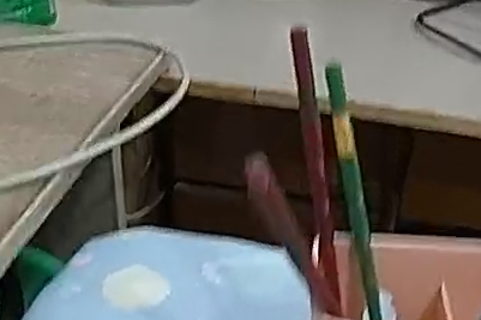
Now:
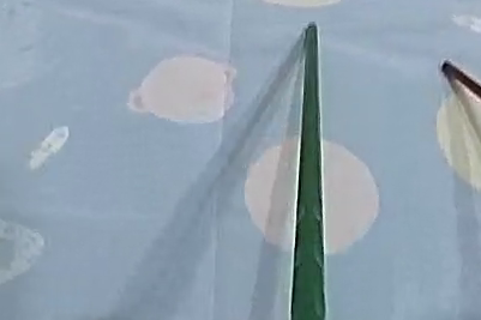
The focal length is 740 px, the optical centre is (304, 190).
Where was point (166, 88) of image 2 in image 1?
out of view
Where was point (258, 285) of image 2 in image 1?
out of view
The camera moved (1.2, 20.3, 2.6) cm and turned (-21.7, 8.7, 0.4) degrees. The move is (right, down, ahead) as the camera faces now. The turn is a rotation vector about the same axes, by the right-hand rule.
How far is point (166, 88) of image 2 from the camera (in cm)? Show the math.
In image 1: out of view, so can't triangulate
Depth ≈ 28.0 cm
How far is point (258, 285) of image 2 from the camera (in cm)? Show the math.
In image 1: out of view, so can't triangulate
Depth ≈ 23.7 cm
